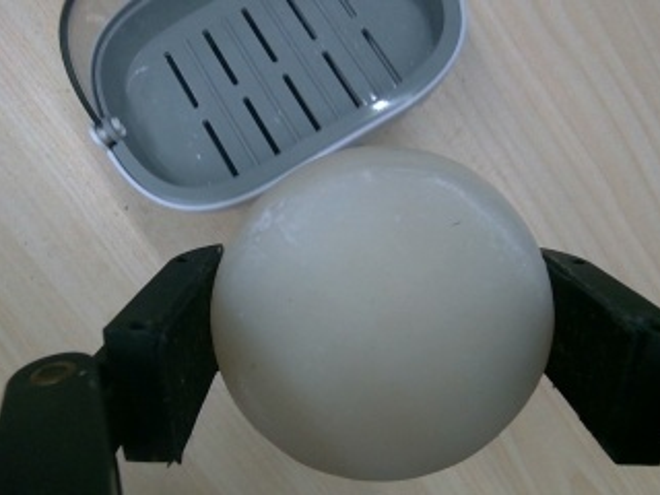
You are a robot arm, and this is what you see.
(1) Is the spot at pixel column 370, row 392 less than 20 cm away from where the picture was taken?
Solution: Yes.
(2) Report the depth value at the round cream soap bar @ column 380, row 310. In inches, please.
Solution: 3.0 in.
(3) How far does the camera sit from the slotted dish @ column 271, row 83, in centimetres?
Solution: 16.8 cm.
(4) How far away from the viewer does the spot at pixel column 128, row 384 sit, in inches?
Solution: 2.6 in.
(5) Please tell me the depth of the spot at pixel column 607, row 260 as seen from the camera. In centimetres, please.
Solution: 21.4 cm.
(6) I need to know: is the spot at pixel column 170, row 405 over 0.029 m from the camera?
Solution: Yes.
